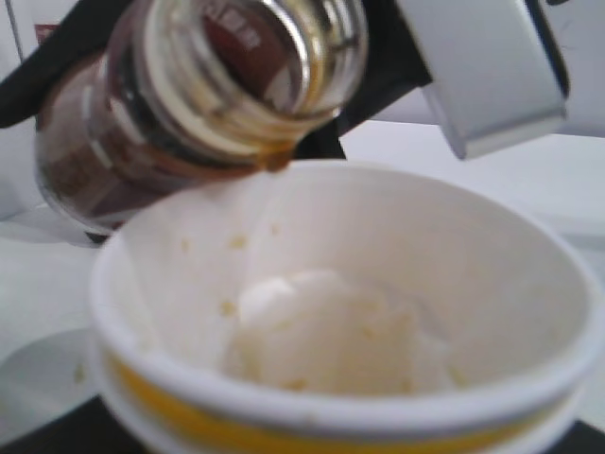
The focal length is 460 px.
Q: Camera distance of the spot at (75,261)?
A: 12.8 inches
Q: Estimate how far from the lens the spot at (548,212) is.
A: 14.5 inches
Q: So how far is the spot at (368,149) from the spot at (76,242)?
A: 12.2 inches
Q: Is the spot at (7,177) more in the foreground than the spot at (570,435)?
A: no
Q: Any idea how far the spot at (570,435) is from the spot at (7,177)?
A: 17.2 inches
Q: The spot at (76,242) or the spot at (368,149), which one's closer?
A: the spot at (76,242)
